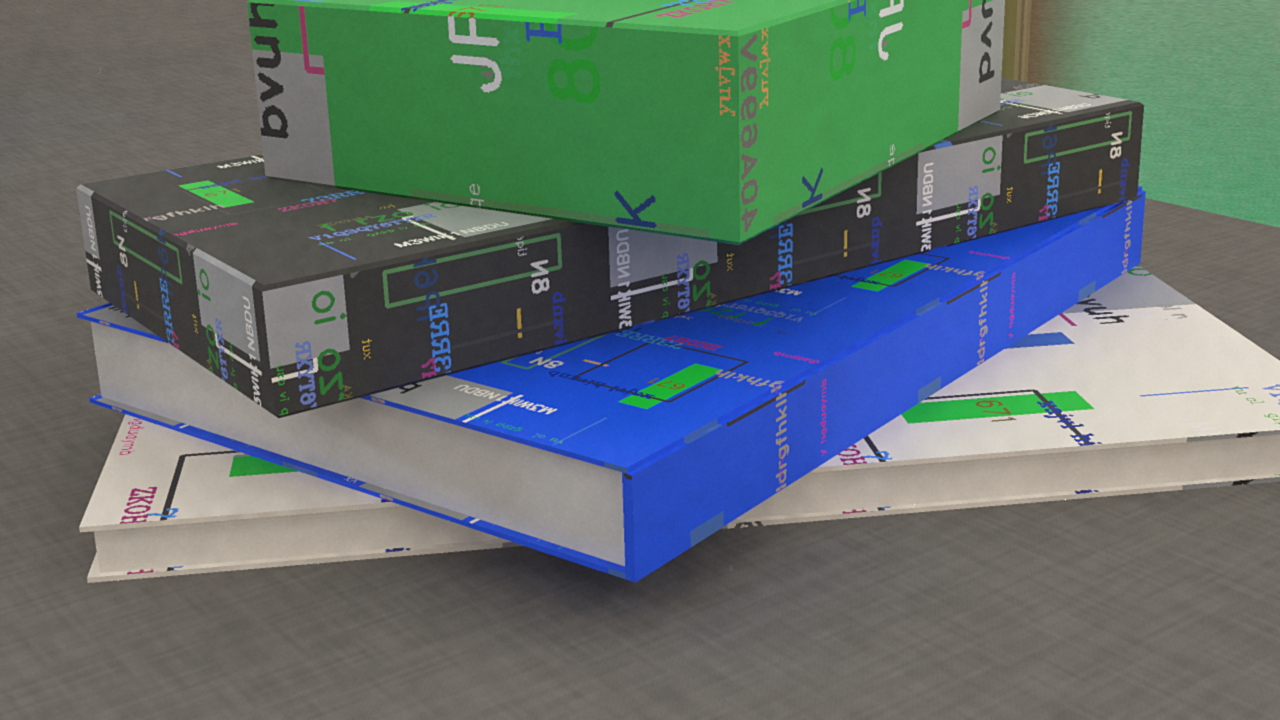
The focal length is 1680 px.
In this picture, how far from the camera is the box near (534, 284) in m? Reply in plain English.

In this image, the depth of the box near (534, 284) is roughly 0.309m.

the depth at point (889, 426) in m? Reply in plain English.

The depth of point (889, 426) is 0.327m.

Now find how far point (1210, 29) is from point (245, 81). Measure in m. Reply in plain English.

Going straight from point (245, 81) to point (1210, 29) covers 2.886m.

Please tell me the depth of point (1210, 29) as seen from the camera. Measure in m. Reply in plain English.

Relative to the camera, point (1210, 29) sits at a depth of 3.289m.

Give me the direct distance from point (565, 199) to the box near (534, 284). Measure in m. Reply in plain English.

A string stretched from point (565, 199) to the box near (534, 284) would measure 0.017m.

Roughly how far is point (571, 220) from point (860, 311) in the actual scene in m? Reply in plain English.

The distance separating point (571, 220) and point (860, 311) is roughly 0.062m.

